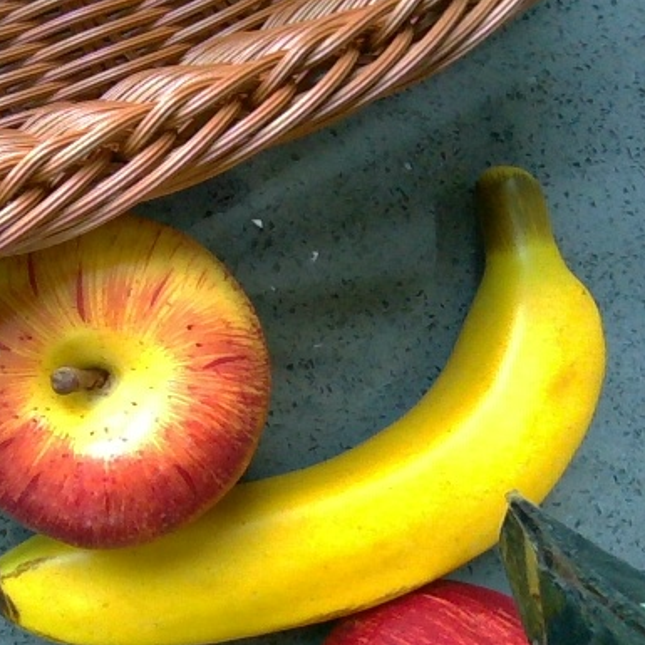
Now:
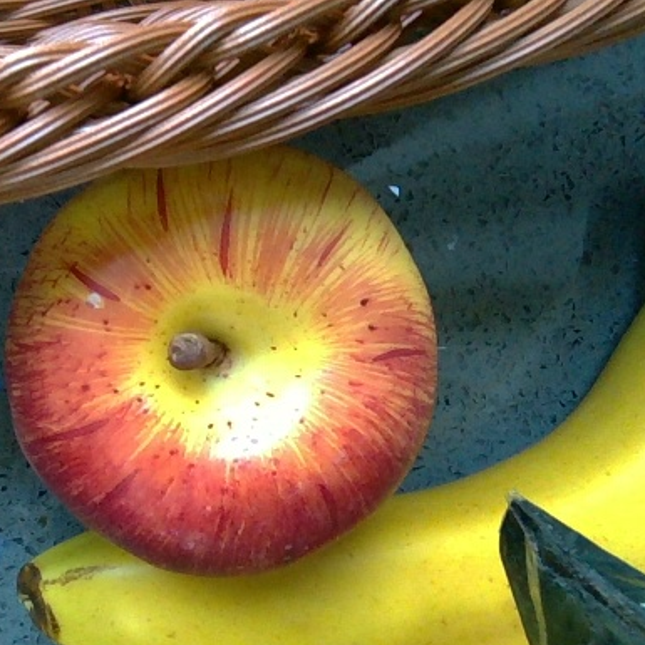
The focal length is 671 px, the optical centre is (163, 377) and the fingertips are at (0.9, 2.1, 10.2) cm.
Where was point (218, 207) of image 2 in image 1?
[71, 273]
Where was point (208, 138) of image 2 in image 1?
[45, 232]
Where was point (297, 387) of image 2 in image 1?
[152, 396]
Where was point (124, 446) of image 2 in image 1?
[28, 456]
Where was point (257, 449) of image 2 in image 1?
[126, 445]
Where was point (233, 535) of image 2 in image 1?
[118, 511]
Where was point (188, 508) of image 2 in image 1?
[81, 495]
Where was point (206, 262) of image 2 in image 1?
[69, 314]
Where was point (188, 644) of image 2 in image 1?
[120, 609]
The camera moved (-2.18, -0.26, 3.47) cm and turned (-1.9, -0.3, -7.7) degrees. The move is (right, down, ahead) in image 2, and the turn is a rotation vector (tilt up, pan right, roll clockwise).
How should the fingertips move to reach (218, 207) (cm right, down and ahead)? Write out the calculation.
In image 1: (71, 273)
Lens distortion: small
Corrected for the turn = (71, 273) rotated by (1.9, 0.3, 7.7) degrees = (90, 239)
Shift in x = 90 - 218 = -128 px
Pixels from centre = 90 - 163 = -73 px
Depth = (focal length * move right - pixels from centre * move ahead) / shift = (671 * (-2.18) - (-73) * 3.47) / (-128) = (-1462.78 - (-253.31)) / (-128) = -1209.47 / (-128) = 9.4 cm
Right of the camera = (x - centre x) * depth / focal length = (218 - 163) * 9.4 / 671 = 0.8 cm
Down from the camera = (y - centre y) * depth / focal length = (207 - 377) * 9.4 / 671 = -2.4 cm
Offset = (right, down, depth) - fingertips = (0.8, -2.4, 9.4) - (0.9, 2.1, 10.2) = (-0.1, -4.5, -0.8) cm
Would the fingertips close on that exact spot? no
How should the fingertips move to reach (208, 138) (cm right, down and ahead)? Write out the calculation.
In image 1: (45, 232)
Lens distortion: small
Corrected for the turn = (45, 232) rotated by (1.9, 0.3, 7.7) degrees = (70, 194)
Shift in x = 70 - 208 = -138 px
Pixels from centre = 70 - 163 = -93 px
Depth = (focal length * move right - pixels from centre * move ahead) / shift = (671 * (-2.18) - (-93) * 3.47) / (-138) = (-1462.78 - (-322.71)) / (-138) = -1140.07 / (-138) = 8.3 cm
Right of the camera = (x - centre x) * depth / focal length = (208 - 163) * 8.3 / 671 = 0.6 cm
Down from the camera = (y - centre y) * depth / focal length = (138 - 377) * 8.3 / 671 = -3.0 cm
Offset = (right, down, depth) - fingertips = (0.6, -3.0, 8.3) - (0.9, 2.1, 10.2) = (-0.3, -5.1, -1.9) cm
Would the fingertips close on that exact spot? no
